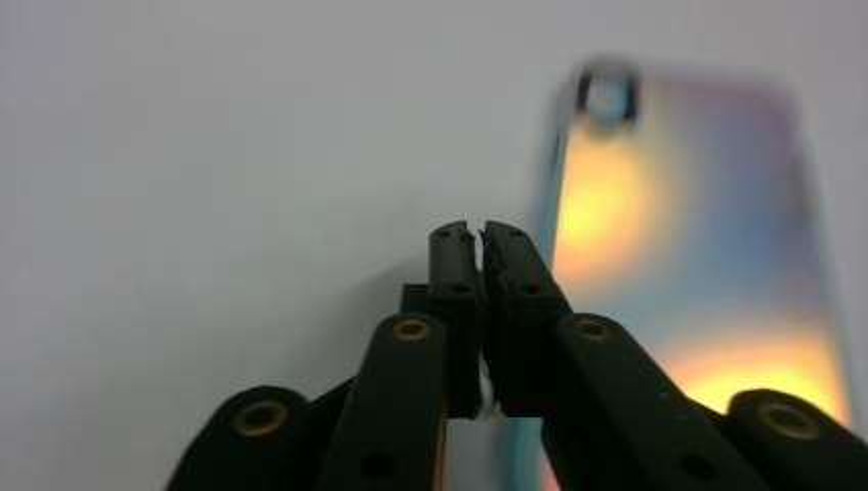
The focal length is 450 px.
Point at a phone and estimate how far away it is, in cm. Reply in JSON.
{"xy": [678, 248], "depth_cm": 12.6}
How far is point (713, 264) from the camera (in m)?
0.119
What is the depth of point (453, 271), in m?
0.087
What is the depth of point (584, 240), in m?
0.132
